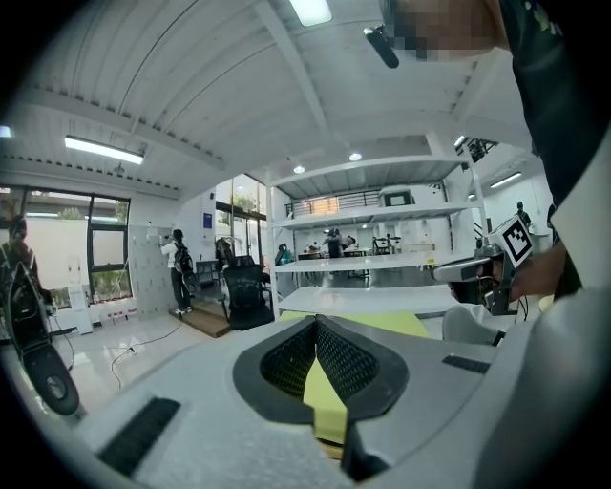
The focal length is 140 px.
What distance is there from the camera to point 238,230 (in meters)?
5.028

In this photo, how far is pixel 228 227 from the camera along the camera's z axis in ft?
15.039

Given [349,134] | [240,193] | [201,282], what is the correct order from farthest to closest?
[240,193]
[201,282]
[349,134]

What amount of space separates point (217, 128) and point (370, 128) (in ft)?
6.739

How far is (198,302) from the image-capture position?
97.12 inches

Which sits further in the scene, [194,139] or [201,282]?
[201,282]

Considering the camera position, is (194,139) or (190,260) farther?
(190,260)

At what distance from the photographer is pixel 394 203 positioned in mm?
1163

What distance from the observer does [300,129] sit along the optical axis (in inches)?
68.56

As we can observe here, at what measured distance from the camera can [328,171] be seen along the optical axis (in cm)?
115.5

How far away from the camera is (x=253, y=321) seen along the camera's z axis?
1.394 m

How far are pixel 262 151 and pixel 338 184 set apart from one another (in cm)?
145.9

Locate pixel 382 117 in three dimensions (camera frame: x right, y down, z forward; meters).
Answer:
(0.946, -1.682, 1.430)

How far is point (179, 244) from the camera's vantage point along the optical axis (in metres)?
2.084

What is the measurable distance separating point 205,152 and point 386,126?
8.980 ft

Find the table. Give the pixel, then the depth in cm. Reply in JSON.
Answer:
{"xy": [382, 323], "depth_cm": 64.9}

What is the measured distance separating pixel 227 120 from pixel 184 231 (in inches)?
116.77

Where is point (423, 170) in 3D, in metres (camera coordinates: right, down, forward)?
(1.089, -0.721, 1.100)
